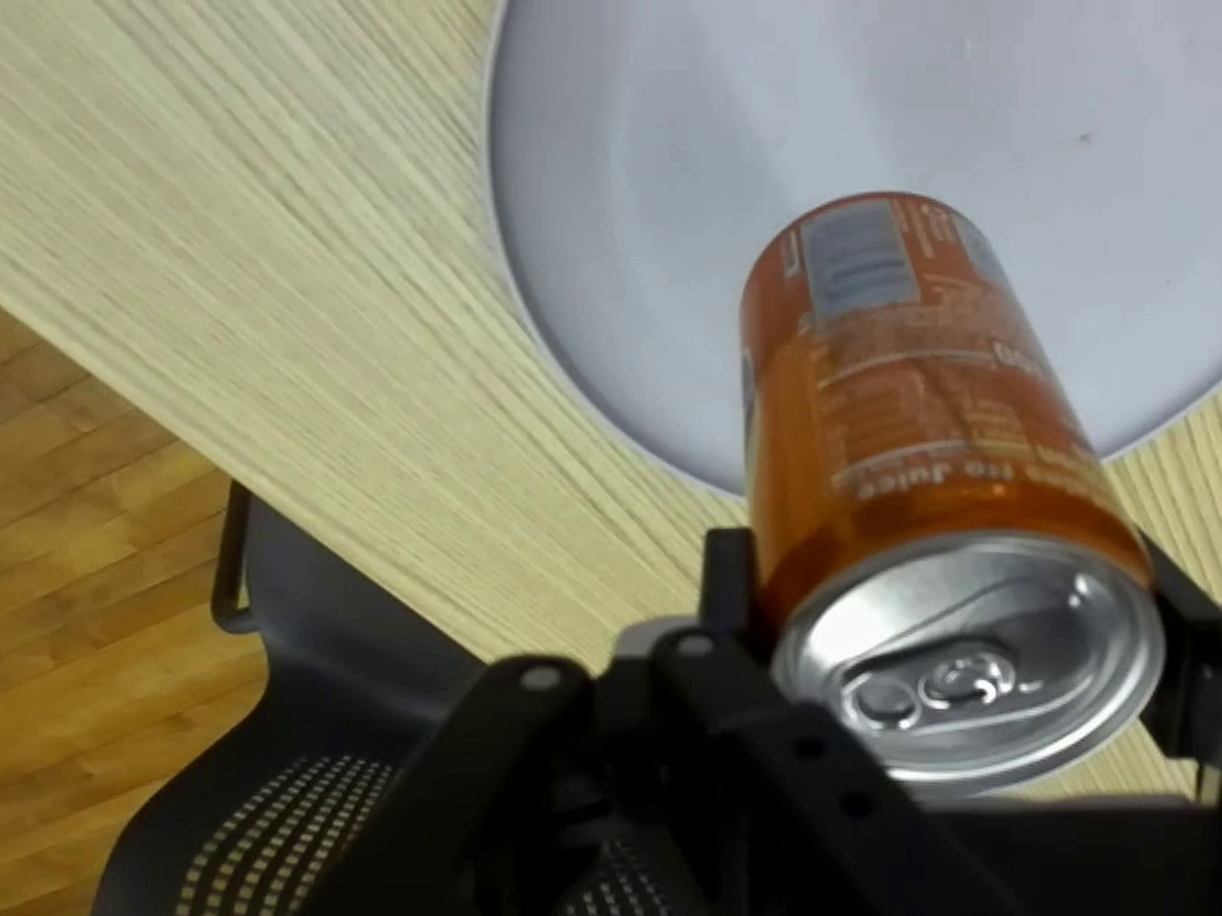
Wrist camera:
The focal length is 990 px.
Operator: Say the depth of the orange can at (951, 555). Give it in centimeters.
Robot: 11.8 cm
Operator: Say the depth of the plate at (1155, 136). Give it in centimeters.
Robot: 29.4 cm
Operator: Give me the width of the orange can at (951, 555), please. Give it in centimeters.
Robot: 5.0 cm
